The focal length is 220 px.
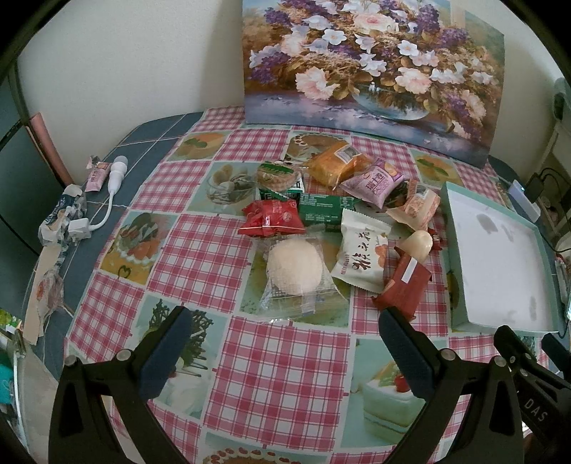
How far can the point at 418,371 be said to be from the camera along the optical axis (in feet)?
0.20

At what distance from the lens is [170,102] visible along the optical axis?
1.622 feet

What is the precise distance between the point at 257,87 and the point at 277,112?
0.243 feet

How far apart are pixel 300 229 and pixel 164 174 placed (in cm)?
30.0

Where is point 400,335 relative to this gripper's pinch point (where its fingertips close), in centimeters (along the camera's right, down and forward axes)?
(5.0, 0.4, -5.2)

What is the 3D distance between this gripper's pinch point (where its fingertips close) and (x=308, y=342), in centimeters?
9.2

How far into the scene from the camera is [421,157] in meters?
0.35

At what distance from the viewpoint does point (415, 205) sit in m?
0.24

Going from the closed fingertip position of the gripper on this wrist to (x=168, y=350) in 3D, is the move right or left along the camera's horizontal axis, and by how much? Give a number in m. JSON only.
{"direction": "left", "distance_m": 0.048}

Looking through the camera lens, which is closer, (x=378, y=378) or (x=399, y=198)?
(x=378, y=378)

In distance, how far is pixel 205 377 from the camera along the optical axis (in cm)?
17.6

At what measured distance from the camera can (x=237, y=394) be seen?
16.7 cm

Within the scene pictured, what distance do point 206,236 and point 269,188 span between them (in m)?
0.10

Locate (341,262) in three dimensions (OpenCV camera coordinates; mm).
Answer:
(58, 18, 219)

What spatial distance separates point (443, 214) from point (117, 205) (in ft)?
1.85

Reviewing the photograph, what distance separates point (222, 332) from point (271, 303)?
0.06 meters

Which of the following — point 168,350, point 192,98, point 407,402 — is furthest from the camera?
point 192,98

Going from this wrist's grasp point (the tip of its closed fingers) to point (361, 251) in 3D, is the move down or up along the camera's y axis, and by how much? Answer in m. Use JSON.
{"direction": "up", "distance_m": 0.028}

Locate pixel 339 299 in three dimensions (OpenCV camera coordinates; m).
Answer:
(0.058, 0.057, 0.220)

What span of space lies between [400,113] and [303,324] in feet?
1.42

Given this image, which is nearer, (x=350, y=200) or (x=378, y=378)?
(x=378, y=378)

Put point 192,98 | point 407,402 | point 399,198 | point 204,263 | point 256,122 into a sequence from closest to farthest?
point 407,402 → point 204,263 → point 399,198 → point 256,122 → point 192,98

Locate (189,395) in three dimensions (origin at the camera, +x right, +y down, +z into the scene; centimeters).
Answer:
(-9.4, 14.9, 16.4)

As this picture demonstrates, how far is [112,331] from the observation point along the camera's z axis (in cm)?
19.7

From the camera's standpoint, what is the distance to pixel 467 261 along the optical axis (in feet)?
0.74

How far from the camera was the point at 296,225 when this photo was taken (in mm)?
227

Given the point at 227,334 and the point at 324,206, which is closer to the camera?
the point at 227,334
